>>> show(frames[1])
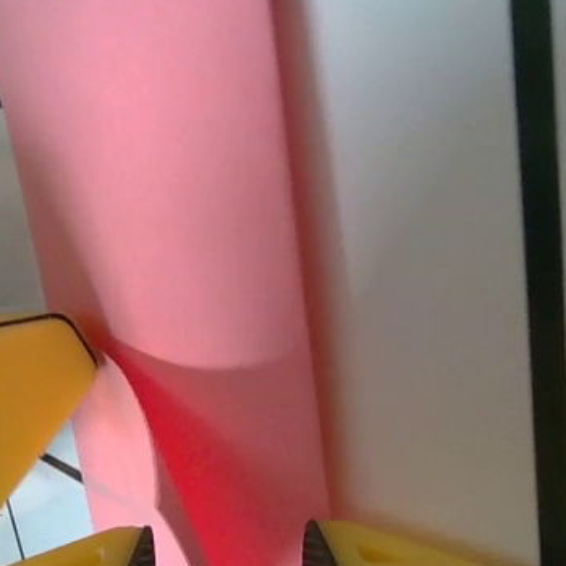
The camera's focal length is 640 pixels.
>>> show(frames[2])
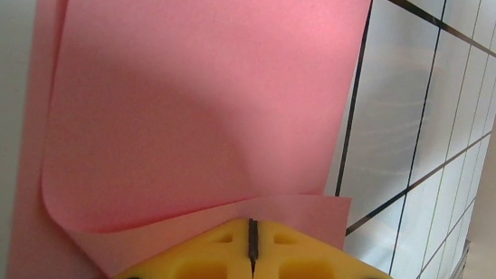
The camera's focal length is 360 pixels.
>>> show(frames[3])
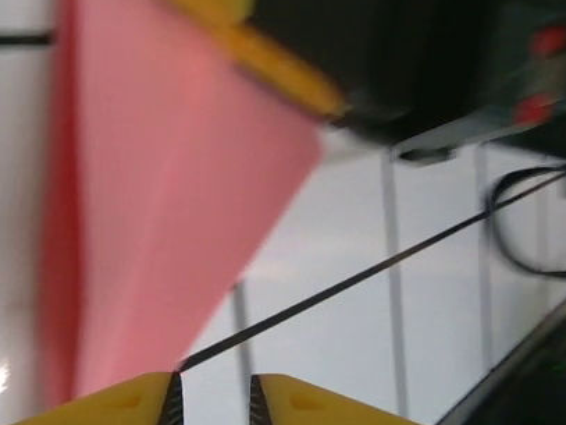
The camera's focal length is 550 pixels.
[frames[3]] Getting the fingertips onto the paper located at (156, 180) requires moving two centimetres to the left, zero centimetres up and eight centimetres forward.
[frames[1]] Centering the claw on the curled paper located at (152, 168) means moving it one centimetre to the left and five centimetres up.
